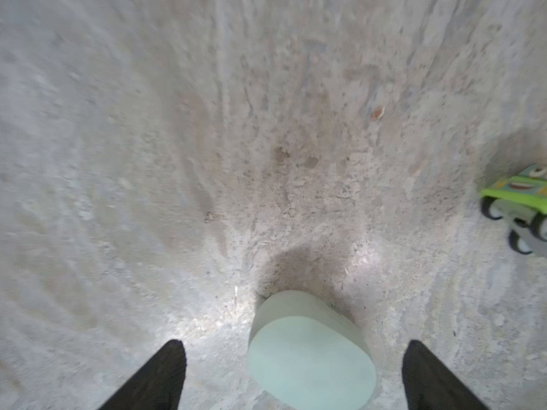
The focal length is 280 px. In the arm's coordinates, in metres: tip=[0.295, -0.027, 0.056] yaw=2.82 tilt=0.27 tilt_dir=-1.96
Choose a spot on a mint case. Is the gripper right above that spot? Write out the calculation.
Mint case: pixel (309, 364)
Spot straight below the gripper: (291, 318)
Gap right in the image ~ 0.008 m
Gap up in the image ~ -0.021 m
Image right, in the arm's axes = (cos(yaw), sin(yaw)) = (cos(2.82), sin(2.82)) = (-0.949, 0.316)
Image up, in the arm's axes = (-sin(yaw), cos(yaw)) = (-0.316, -0.949)
Move = gap right * image right + gap up * image up = 0.008 * (-0.949, 0.316) + (-0.021) * (-0.316, -0.949) = (-0.001, 0.022) m
Target = tip + move = (0.295, -0.027) + (-0.001, 0.022) = (0.294, -0.005) m
Distance to move = sqrt((-0.001)**2 + 0.022**2) = 0.022 m
Lined up (within 0.02 m)? 0.022 >= 0.02, so no
